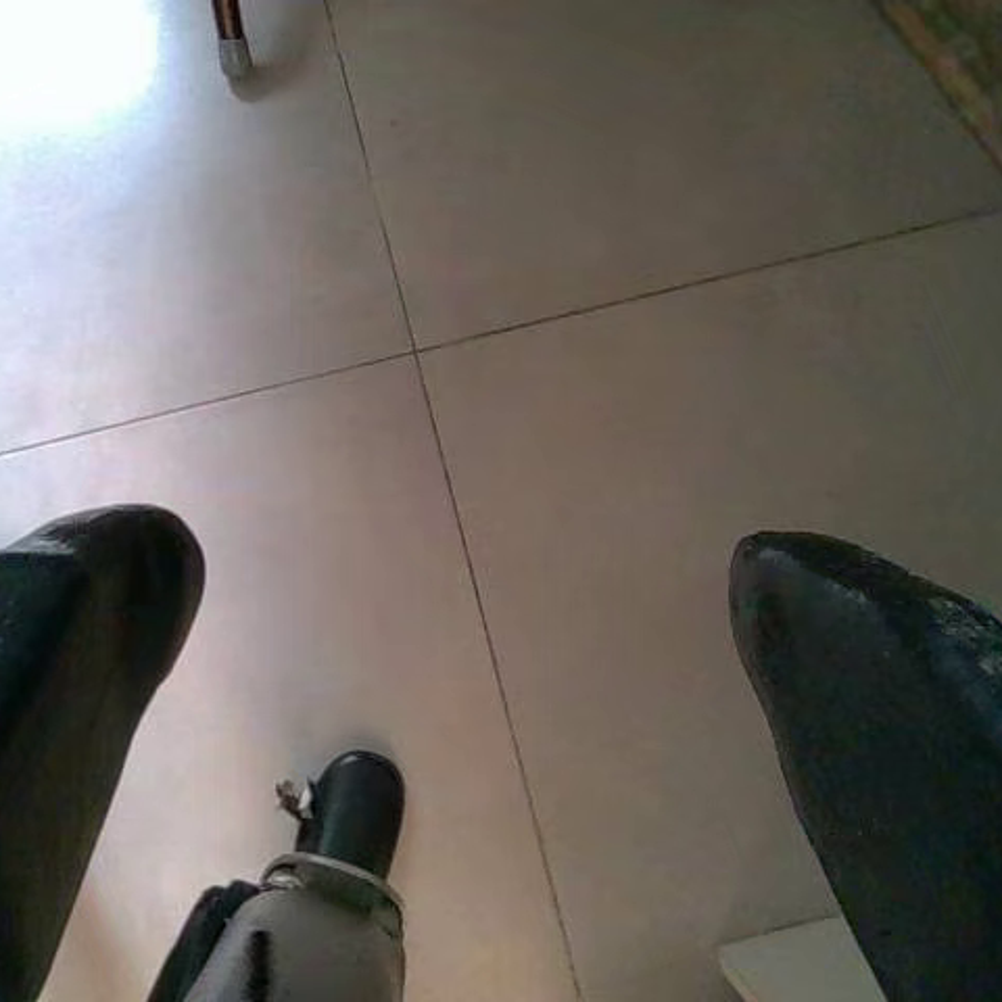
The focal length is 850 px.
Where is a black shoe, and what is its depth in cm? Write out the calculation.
Location: (351, 819)
Edge pixels: (311, 794), (398, 822)
Size in the image = √((398 − 311)² + (822 − 794)²) = 91 px
Physical size ≈ 6.6 cm
Distance = focal length × physical size / size in the image = 850 × 6.6 / 91 = 61.6 cm
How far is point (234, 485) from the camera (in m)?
0.649
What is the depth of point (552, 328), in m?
0.658
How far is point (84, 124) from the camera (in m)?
0.694
